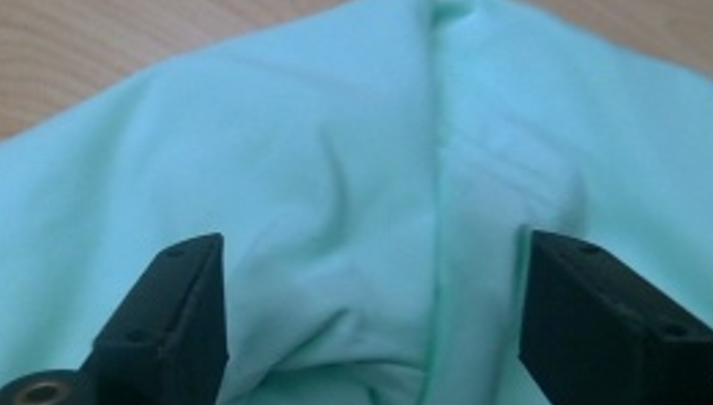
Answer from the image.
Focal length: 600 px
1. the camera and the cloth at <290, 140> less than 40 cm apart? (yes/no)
yes
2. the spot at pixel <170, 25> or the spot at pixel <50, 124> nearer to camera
the spot at pixel <50, 124>
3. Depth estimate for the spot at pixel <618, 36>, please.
19.5 cm
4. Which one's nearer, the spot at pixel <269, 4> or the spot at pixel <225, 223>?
the spot at pixel <225, 223>
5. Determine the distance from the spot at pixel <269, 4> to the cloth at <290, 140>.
6.7 cm
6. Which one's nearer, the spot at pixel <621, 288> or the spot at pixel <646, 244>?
the spot at pixel <621, 288>
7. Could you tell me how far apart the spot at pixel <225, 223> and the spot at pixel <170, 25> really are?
8.5 cm
